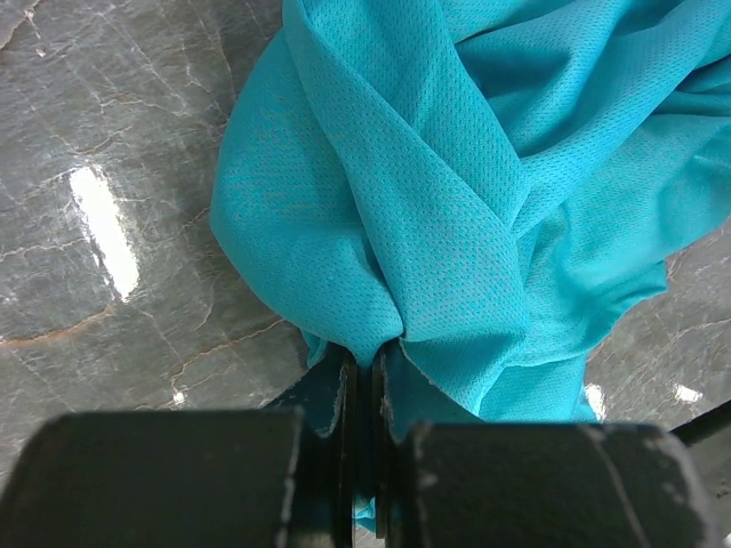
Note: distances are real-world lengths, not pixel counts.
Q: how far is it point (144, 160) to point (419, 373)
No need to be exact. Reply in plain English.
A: It's about 11 centimetres.
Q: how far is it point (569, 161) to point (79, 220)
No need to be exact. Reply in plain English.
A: It's about 15 centimetres.
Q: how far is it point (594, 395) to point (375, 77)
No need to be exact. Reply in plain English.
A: It's about 23 centimetres.
